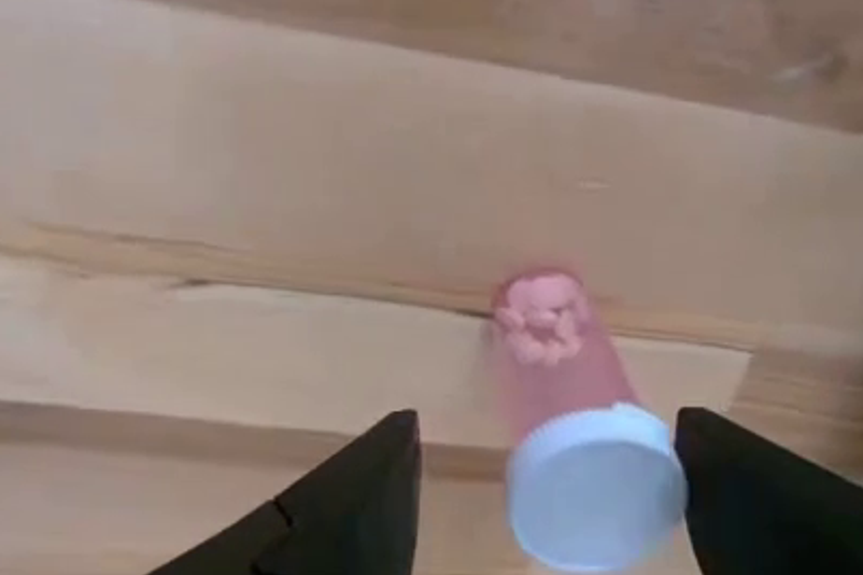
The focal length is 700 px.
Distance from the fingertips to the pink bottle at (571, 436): 1.2 cm.
